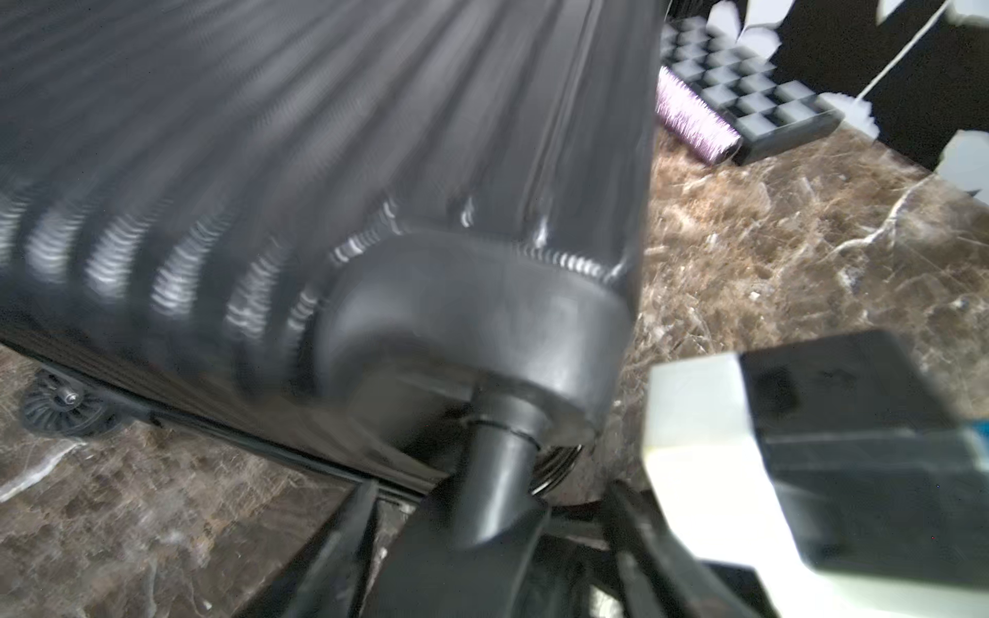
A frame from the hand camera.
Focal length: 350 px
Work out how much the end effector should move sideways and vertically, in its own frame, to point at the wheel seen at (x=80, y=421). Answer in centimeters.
30.9 left / 10.7 down
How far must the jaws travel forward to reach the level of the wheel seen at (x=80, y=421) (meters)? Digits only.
0.133
